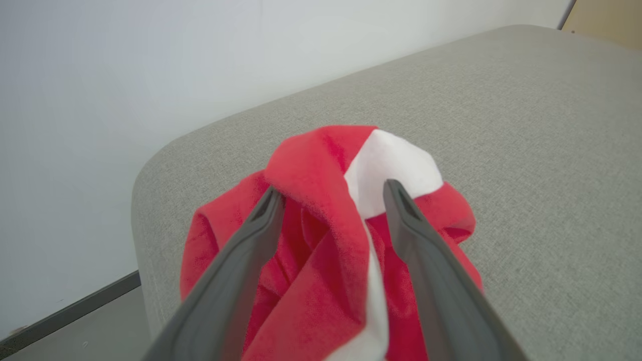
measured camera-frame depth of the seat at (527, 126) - 28 cm
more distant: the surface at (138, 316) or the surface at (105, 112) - the surface at (138, 316)
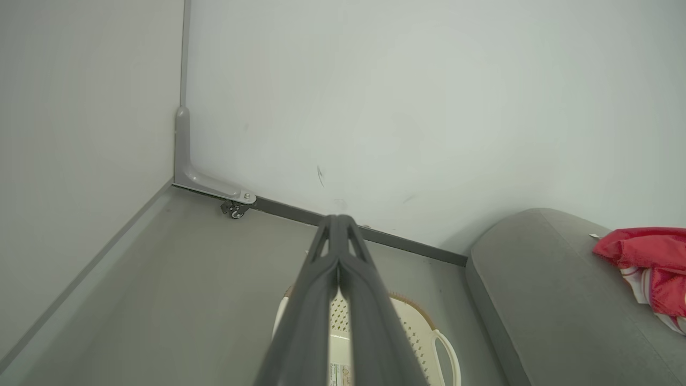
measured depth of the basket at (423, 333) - 48 cm
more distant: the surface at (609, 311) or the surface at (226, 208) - the surface at (226, 208)
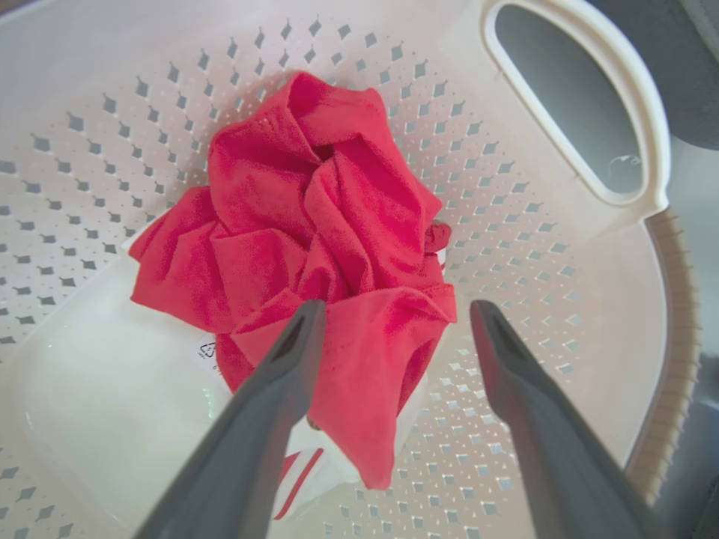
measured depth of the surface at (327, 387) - 12 cm
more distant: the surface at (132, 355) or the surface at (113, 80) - the surface at (132, 355)
